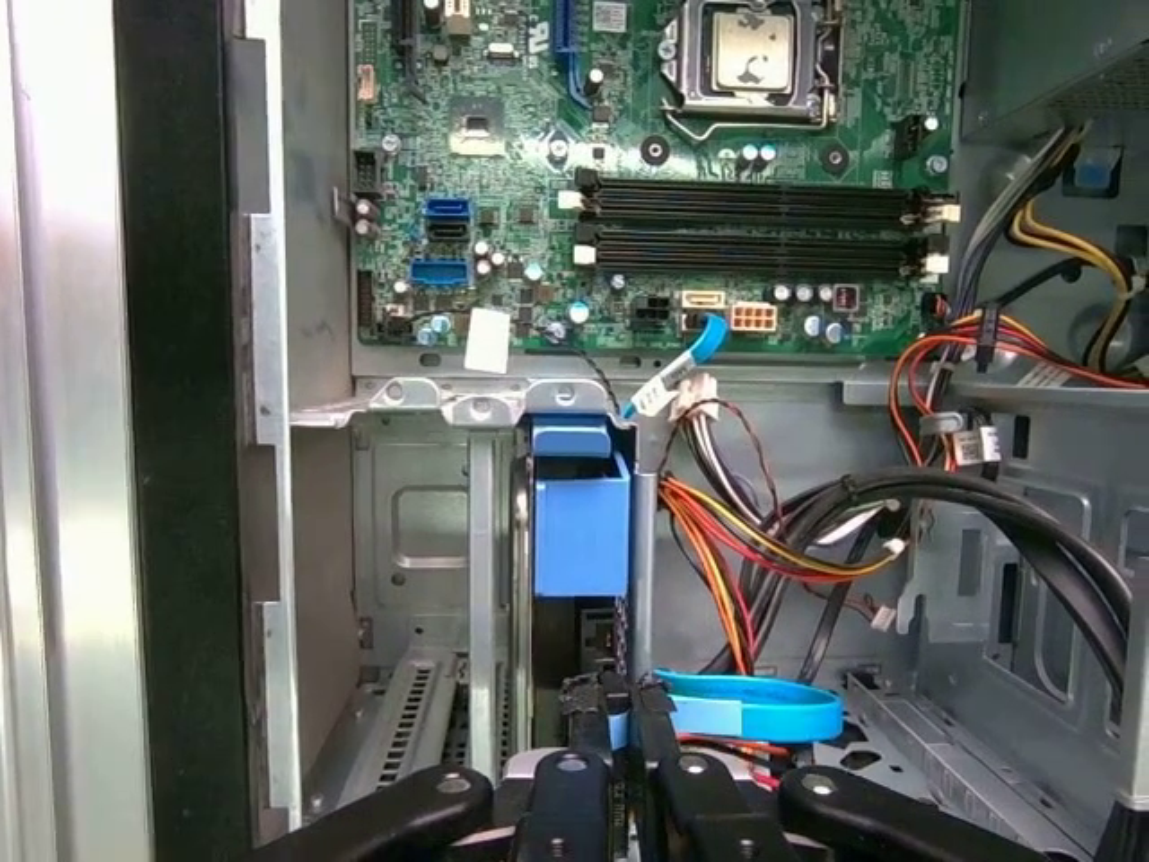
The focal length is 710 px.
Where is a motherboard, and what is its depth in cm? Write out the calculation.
Pixel: (607, 171)
Endpoints: (353, 173), (947, 179)
Apparent size = √((947 - 353)² + (179 - 173)²) = 594 px
Real size ≈ 24.6 cm
Depth = focal length × real size / apparent size = 710 × 24.6 / 594 = 29.4 cm
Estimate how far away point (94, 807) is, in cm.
14.0
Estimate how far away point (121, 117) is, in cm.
12.8
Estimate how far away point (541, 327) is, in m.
0.292
